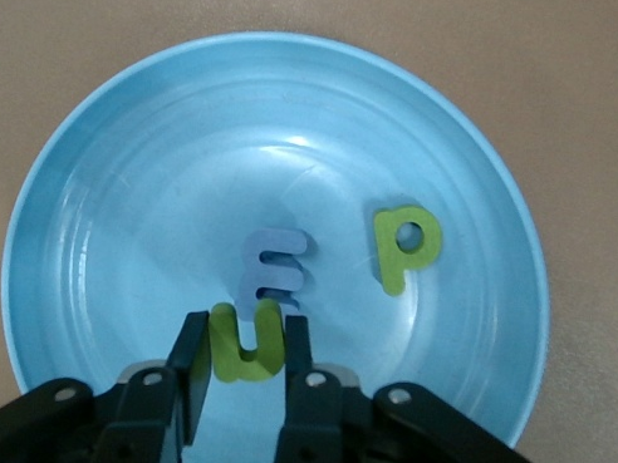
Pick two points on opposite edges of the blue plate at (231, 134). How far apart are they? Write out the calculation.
Real span ≈ 18.8 cm
Opposite edges: (19, 196), (542, 254)
Apparent span = √((542 − 19)² + (254 − 196)²) = 526 px
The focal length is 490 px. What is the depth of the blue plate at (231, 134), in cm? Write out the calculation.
Depth = focal length × real span / apparent span = 490 × 18.8 / 526 = 17.5 cm
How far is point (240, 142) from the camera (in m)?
0.191
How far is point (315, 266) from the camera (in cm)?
19.3
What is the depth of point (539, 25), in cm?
18.2
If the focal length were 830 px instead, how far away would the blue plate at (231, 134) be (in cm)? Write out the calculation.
Depth = focal length × real span / apparent span = 830 × 18.8 / 526 = 29.7 cm
